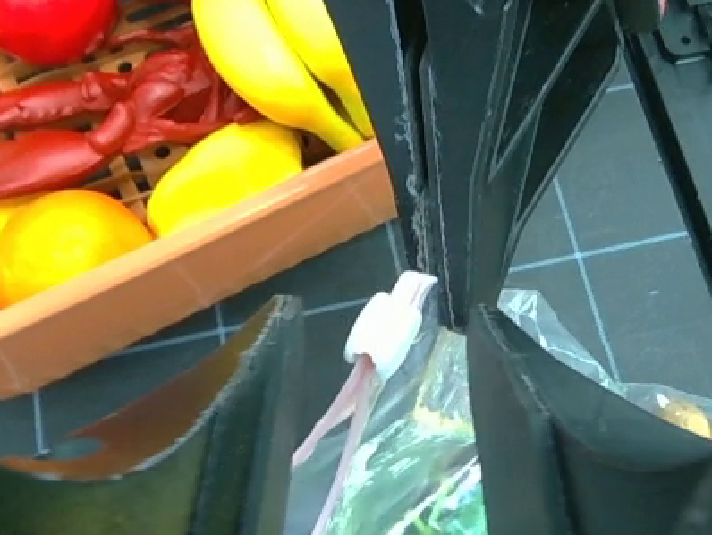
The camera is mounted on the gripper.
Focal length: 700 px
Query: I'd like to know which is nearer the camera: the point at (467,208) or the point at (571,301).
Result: The point at (467,208).
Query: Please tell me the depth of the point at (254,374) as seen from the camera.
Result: 10.8 centimetres.
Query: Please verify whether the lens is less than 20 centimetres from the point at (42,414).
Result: No.
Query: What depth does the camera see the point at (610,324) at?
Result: 40.7 centimetres.
